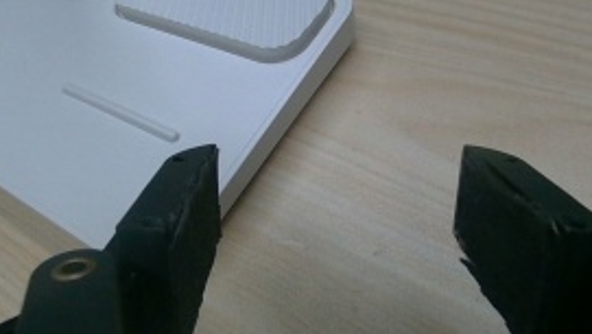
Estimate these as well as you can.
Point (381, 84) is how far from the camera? 16.5 centimeters
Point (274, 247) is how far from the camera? 13.5 centimeters
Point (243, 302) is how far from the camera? 12.8 centimeters
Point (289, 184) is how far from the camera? 14.7 centimeters
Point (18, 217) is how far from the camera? 15.6 centimeters
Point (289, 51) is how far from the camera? 15.5 centimeters
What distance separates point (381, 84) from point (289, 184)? 5.0 centimeters
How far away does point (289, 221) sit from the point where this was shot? 14.0 centimeters
